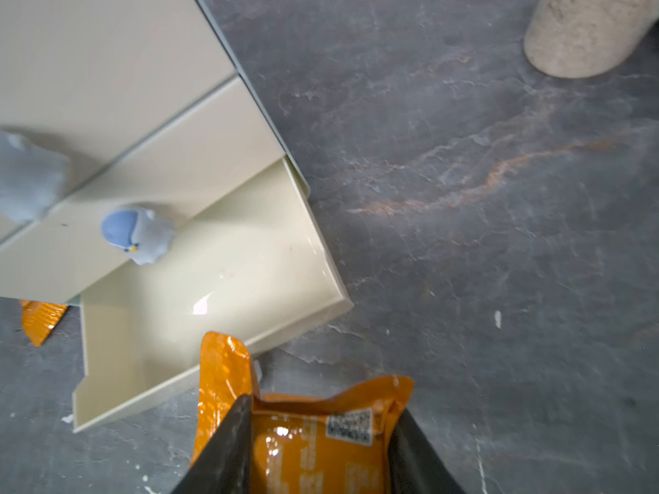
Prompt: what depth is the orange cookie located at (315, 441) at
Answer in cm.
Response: Looks like 7.5 cm.

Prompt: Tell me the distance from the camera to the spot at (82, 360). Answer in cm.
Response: The camera is 22.4 cm from the spot at (82, 360).

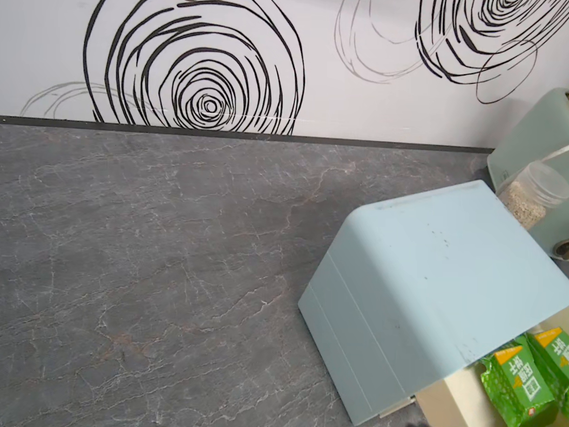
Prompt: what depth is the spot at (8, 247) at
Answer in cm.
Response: Looks like 35.7 cm.

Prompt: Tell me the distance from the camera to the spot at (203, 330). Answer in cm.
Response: The camera is 35.4 cm from the spot at (203, 330).

